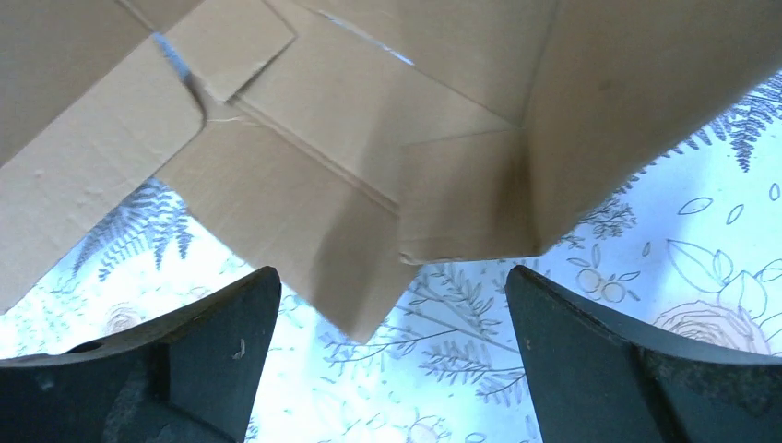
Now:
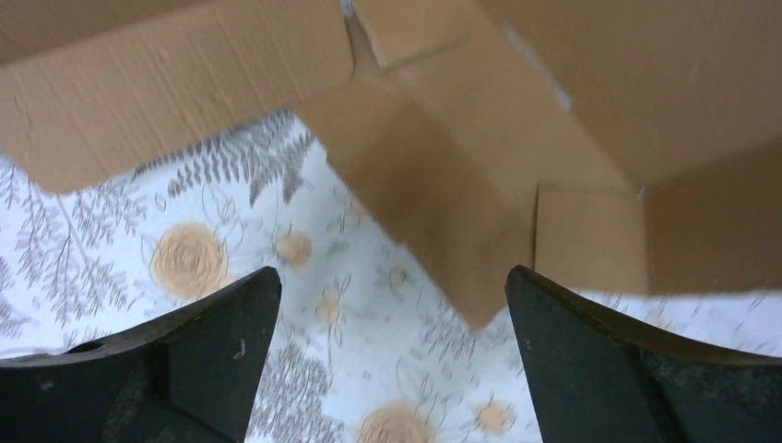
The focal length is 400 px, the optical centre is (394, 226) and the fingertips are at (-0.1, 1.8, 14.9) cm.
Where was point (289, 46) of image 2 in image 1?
[133, 122]
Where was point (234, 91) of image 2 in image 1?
[101, 179]
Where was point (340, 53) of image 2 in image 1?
[186, 108]
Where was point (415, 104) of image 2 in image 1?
[263, 124]
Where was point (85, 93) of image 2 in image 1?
out of view
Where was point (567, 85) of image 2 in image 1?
[401, 46]
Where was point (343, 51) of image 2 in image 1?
[188, 105]
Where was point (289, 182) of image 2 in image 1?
[181, 240]
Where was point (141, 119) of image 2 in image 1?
[34, 230]
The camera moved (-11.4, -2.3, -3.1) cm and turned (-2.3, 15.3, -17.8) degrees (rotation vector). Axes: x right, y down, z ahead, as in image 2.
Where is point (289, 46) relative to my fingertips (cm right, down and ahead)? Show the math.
In image 1: (133, 122)
Lens distortion: small
Corrected for the turn = (133, 122) rotated by (2.3, -15.3, 17.8) degrees = (4, -37)
Shift in x = 4 - 289 = -285 px
Pixels from centre = 4 - 394 = -390 px
Depth = (focal length * move right - pixels from centre * move ahead) / shift = (400 * (-11.4) - (-390) * (-3.1)) / (-285) = (-4560 - 1209) / (-285) = -5769 / (-285) = 20.2 cm
Right of the camera = (x - centre x) * depth / focal length = (289 - 394) * 20.2 / 400 = -5.3 cm
Down from the camera = (y - centre y) * depth / focal length = (46 - 226) * 20.2 / 400 = -9.1 cm
Offset = (right, down, depth) - fingertips = (-5.3, -9.1, 20.2) - (-0.1, 1.8, 14.9) = (-5.2, -10.9, 5.3) cm
Between the fingers? no
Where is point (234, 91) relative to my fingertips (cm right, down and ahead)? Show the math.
In image 1: (101, 179)
Lens distortion: small
Corrected for the turn = (101, 179) rotated by (2.3, -15.3, 17.8) degrees = (-68, 13)
Shift in x = -68 - 234 = -302 px
Pixels from centre = -68 - 394 = -462 px
Depth = (focal length * move right - pixels from centre * move ahead) / shift = (400 * (-11.4) - (-462) * (-3.1)) / (-302) = (-4560 - 1432.2) / (-302) = -5992.2 / (-302) = 19.8 cm
Right of the camera = (x - centre x) * depth / focal length = (234 - 394) * 19.8 / 400 = -7.9 cm
Down from the camera = (y - centre y) * depth / focal length = (91 - 226) * 19.8 / 400 = -6.7 cm
Offset = (right, down, depth) - fingertips = (-7.9, -6.7, 19.8) - (-0.1, 1.8, 14.9) = (-7.8, -8.5, 4.9) cm
Between the fingers? no
